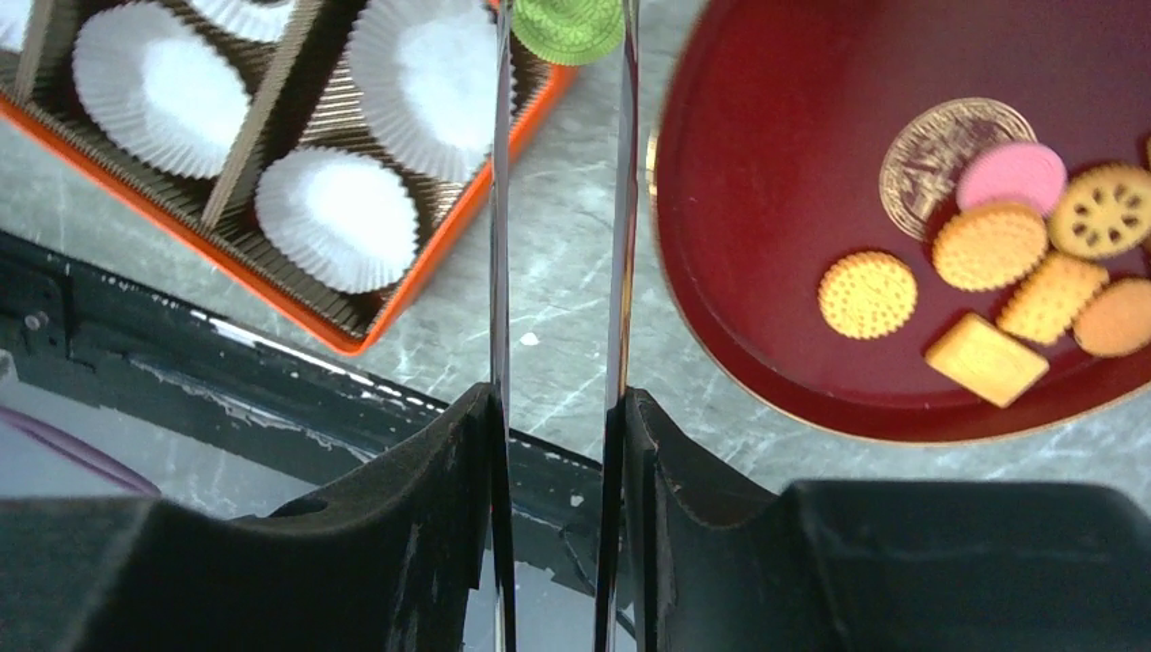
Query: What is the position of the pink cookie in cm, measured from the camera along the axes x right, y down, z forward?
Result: (20.3, -7.0, 27.8)
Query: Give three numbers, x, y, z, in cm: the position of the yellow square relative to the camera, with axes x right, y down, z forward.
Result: (22.2, 2.0, 32.2)
